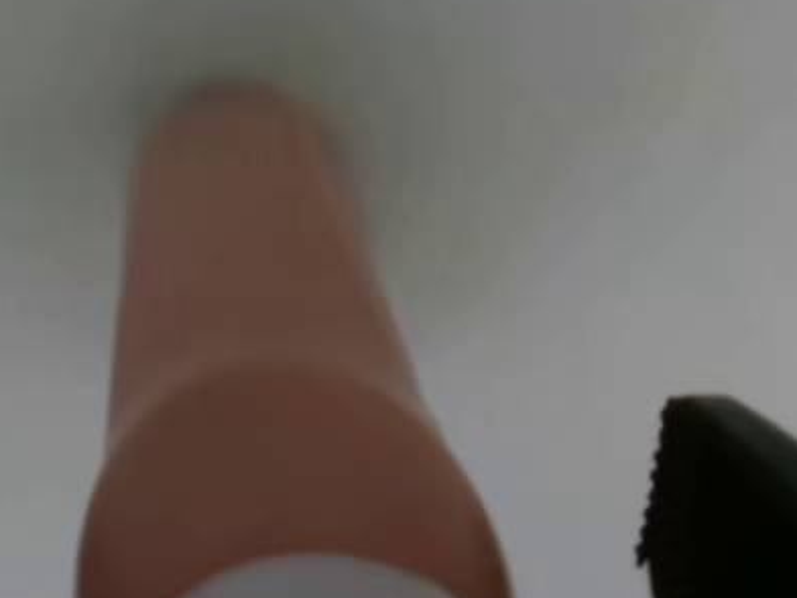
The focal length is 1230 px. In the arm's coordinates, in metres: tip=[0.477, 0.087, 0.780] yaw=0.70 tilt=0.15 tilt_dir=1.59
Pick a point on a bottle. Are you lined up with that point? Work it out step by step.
Bottle: at (277, 397)
Where the gripper would land: (225, 259)
Offset right in the picture ≈ -0.002 m
Offset up in the picture ≈ 0.020 m, ignoring height (the point only appears below the landing spot because of the viewpoint)
Picture right, in the arm's axes = (cos(yaw), sin(yaw)) = (cos(0.70), sin(0.70)) = (0.765, 0.644)
Picture up, in the arm's axes = (-sin(yaw), cos(yaw)) = (-0.644, 0.765)
Move = offset right × picture right + offset up × picture up = -0.002 × (0.765, 0.644) + 0.020 × (-0.644, 0.765) = (-0.014, 0.014) m
Target = tip + move = (0.477, 0.087) + (-0.014, 0.014) = (0.463, 0.101) m
Length of the move = √((-0.014)² + 0.014²) = 0.01980 m
Lined up (within 0.02 m)? 0.01980 < 0.02, so yes
